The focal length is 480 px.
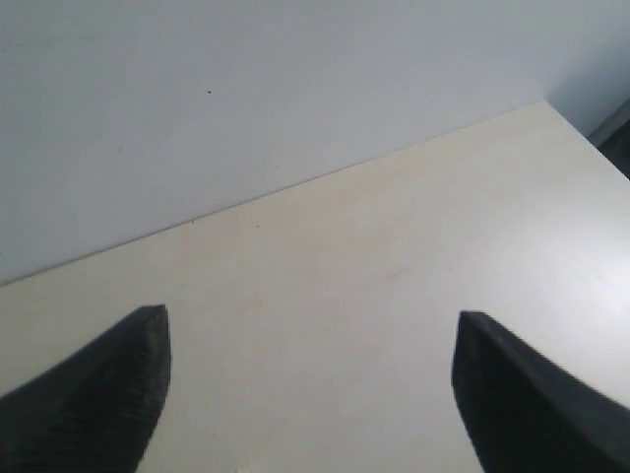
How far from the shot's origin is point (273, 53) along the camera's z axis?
1.097 ft

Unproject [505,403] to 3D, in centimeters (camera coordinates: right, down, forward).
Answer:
(3.7, 3.6, 9.4)

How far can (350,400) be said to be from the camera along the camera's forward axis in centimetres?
41.0

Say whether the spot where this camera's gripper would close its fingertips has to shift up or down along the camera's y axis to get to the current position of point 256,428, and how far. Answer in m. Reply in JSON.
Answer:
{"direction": "down", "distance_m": 0.133}

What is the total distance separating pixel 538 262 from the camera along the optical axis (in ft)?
1.87

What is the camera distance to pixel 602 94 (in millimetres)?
958

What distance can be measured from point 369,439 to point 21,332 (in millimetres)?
283

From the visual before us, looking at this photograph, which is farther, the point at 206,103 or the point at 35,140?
the point at 206,103

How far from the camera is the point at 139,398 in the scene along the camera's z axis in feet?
0.33

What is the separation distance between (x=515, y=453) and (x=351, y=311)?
371mm

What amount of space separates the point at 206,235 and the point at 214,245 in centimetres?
1.4

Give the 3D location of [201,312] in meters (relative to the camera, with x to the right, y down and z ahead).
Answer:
(-0.096, 0.084, 0.416)

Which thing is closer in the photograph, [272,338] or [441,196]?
[272,338]

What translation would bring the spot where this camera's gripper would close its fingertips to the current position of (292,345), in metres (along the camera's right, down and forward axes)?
(-0.019, 0.082, 0.303)

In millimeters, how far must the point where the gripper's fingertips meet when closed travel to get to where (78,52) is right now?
215

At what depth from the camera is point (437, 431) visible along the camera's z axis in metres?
0.42

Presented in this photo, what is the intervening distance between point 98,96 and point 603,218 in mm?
635

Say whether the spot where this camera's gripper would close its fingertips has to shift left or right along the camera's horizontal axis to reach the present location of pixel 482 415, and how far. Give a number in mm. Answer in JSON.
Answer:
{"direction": "right", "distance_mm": 34}

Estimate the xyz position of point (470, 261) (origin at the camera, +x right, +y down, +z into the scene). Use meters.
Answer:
(0.173, 0.052, 0.537)

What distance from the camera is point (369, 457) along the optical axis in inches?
15.28

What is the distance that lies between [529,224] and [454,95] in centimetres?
18.6

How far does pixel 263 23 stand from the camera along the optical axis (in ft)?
1.01

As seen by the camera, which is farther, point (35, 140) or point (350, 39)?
point (350, 39)

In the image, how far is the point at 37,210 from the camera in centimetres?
33.7

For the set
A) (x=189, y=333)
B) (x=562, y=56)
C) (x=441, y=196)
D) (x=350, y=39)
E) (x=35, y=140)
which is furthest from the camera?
(x=562, y=56)

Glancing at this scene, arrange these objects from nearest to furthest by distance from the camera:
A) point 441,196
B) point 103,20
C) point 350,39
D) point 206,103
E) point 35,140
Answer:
point 103,20 → point 35,140 → point 206,103 → point 350,39 → point 441,196

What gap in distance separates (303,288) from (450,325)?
15.2 cm
